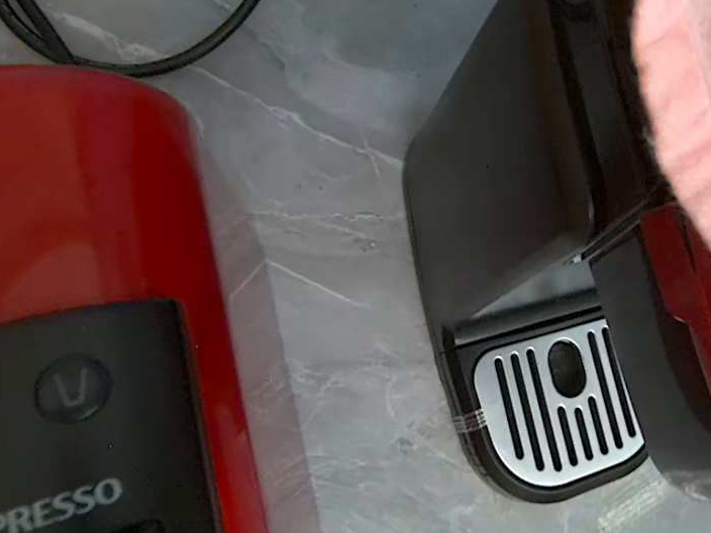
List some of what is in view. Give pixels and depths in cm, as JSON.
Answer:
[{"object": "red Nespresso machine", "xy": [0, 202], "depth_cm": 16.5}, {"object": "black coffee machine", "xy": [516, 162], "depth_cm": 22.9}]

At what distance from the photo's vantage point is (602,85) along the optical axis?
18.0 centimetres

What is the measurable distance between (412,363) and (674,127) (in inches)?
9.81

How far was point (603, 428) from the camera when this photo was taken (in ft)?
1.14

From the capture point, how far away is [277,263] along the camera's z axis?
1.206 feet

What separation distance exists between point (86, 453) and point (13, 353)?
0.075 feet

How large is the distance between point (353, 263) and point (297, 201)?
0.139ft

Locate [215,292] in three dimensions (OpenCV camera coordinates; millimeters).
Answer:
(-33, 6, 192)

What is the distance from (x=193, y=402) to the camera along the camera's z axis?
0.17m

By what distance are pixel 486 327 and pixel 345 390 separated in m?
0.08

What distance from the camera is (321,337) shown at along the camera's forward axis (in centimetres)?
36.2

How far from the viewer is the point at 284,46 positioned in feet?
1.28

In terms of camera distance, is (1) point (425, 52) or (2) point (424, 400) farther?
(1) point (425, 52)

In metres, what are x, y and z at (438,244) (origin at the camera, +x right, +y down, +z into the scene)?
(0.042, -0.010, 0.329)

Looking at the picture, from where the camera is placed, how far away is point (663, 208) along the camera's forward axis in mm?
157

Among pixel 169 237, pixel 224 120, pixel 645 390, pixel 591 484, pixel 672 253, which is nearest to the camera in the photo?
pixel 672 253

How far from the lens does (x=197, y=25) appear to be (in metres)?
0.39

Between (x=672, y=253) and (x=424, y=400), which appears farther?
(x=424, y=400)
